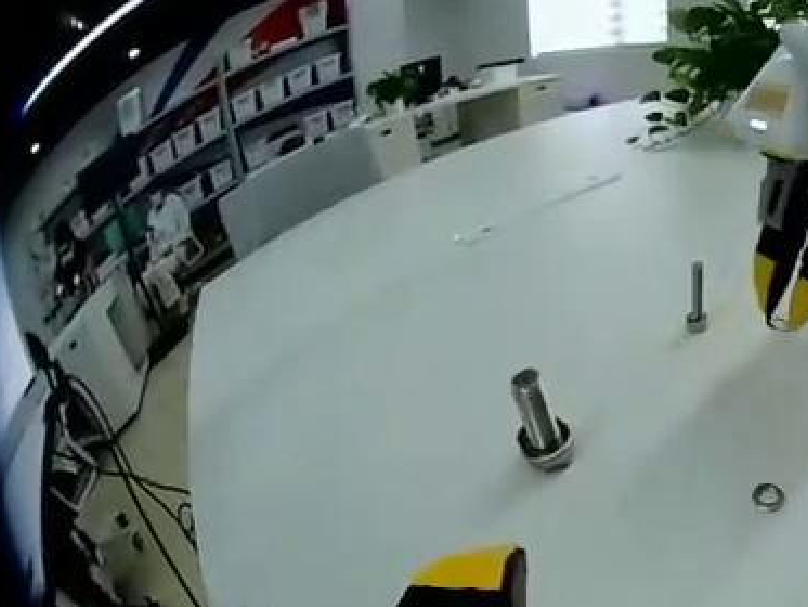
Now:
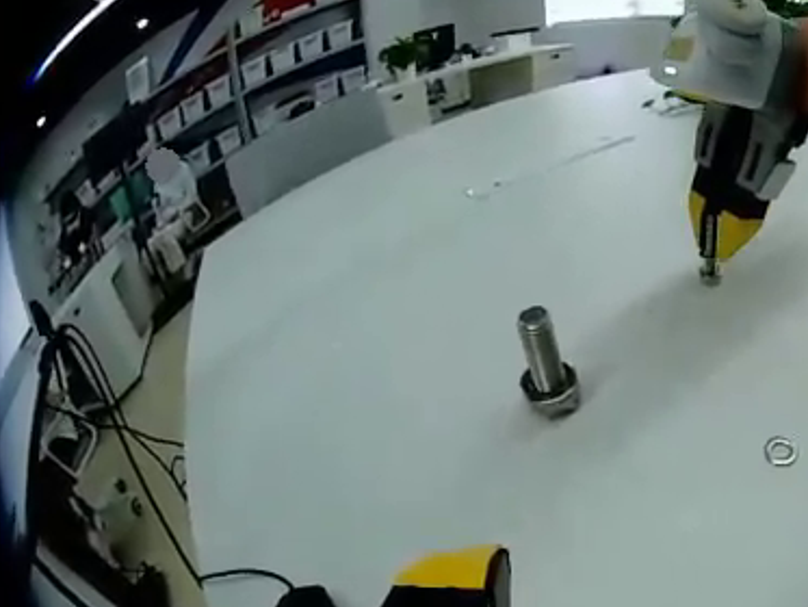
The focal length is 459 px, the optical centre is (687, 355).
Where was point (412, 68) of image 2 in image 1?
[400, 102]
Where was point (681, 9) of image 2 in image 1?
[664, 37]
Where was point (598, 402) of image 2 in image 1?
[592, 456]
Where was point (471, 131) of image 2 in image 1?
[461, 170]
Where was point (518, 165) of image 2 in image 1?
[508, 208]
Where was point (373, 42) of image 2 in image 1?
[361, 75]
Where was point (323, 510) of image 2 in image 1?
[333, 561]
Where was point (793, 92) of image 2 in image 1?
moved
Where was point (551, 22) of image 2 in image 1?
[536, 53]
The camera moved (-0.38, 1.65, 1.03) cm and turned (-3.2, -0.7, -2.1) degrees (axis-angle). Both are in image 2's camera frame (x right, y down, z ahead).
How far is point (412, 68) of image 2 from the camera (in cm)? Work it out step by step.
Same point in image 1: (400, 102)
Lens distortion: too large to triangulate
Depth ≈ 210.6 cm
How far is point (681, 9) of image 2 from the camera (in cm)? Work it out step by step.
Same point in image 1: (664, 37)
Lens distortion: too large to triangulate
Depth ≈ 275.8 cm
